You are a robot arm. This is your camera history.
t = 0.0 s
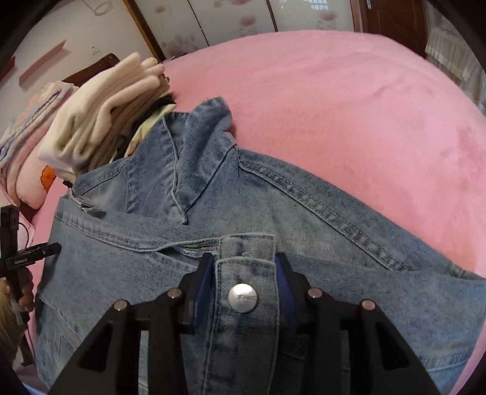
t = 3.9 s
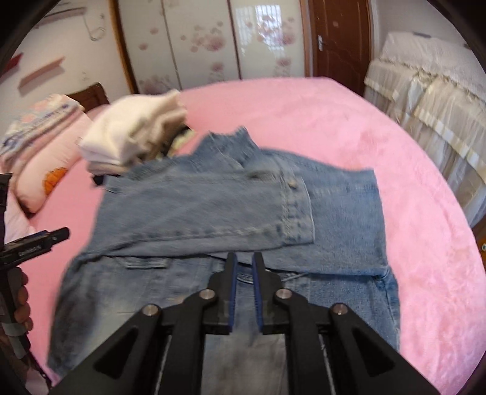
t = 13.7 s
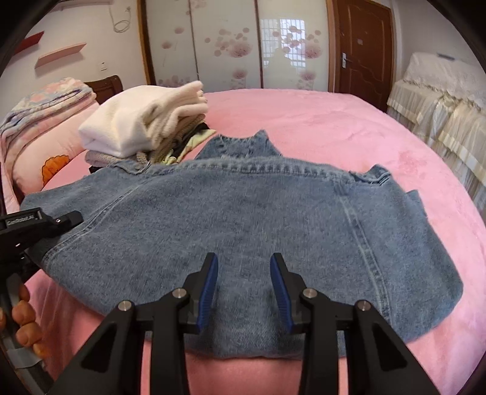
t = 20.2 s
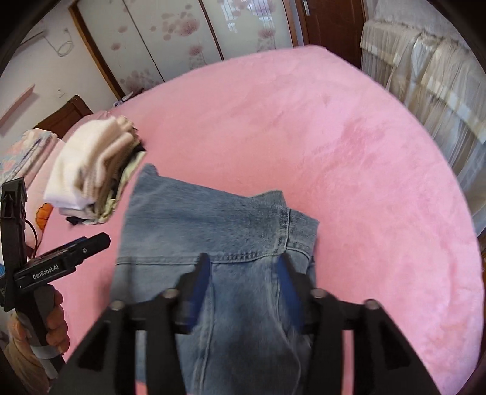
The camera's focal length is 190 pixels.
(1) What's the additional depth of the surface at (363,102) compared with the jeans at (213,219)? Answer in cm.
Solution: 11 cm
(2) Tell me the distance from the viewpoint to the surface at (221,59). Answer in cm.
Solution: 136 cm
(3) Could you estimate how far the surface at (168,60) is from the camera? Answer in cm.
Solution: 133 cm
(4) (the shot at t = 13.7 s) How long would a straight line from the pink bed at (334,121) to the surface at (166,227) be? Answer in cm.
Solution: 57 cm
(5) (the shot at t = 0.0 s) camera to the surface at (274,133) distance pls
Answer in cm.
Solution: 18 cm
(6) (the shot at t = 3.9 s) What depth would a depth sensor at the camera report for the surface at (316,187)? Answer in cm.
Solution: 30 cm
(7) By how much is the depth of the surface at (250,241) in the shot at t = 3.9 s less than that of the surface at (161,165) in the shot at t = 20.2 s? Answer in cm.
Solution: 15 cm
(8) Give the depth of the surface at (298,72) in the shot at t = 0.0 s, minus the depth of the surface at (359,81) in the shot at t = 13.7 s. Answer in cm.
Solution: -143 cm
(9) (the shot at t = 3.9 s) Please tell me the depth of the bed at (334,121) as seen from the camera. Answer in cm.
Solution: 48 cm
